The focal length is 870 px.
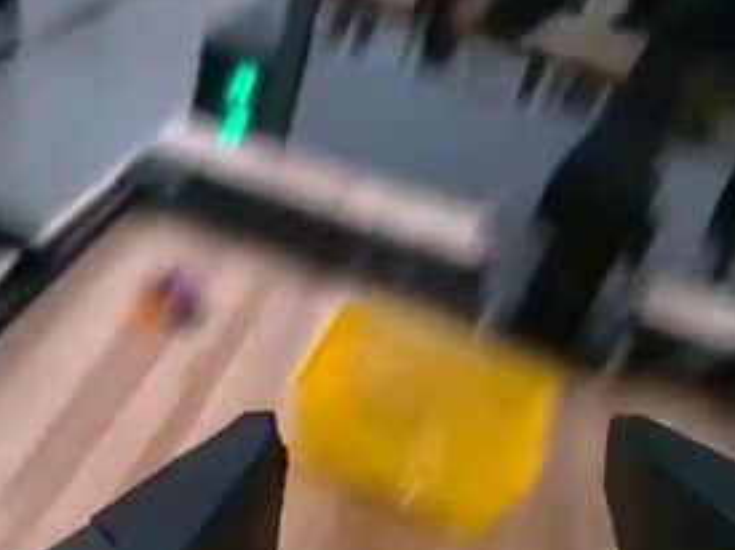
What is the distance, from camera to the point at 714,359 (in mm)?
697

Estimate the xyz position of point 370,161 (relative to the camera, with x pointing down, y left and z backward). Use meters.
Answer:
(-0.221, -0.006, -1.712)

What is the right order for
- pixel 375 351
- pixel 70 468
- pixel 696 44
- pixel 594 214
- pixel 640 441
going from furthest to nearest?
1. pixel 594 214
2. pixel 375 351
3. pixel 70 468
4. pixel 696 44
5. pixel 640 441

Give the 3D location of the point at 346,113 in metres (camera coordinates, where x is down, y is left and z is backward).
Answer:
(-0.312, 0.041, -1.697)

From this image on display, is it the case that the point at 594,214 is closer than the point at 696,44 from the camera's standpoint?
No

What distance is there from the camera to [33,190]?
235.0cm

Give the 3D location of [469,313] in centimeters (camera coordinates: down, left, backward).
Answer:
(3.3, -8.4, -71.5)

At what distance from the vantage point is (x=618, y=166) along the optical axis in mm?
630

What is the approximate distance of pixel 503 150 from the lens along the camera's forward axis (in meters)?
1.62

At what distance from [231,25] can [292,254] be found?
1673 mm

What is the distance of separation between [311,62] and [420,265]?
3.431 ft

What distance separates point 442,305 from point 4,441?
1.182 feet

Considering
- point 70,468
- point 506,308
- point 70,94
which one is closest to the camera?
point 70,468

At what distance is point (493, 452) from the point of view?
570mm

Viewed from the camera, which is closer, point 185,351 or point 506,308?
point 185,351

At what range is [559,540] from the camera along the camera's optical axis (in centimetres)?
53.0

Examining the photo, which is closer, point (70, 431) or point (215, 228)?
point (70, 431)

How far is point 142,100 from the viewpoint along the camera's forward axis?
2991 mm

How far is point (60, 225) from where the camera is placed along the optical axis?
646 millimetres

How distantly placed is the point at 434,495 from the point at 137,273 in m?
0.29

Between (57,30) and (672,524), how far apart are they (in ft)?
11.76

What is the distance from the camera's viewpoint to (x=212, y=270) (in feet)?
2.24

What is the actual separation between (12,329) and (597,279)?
42.9cm
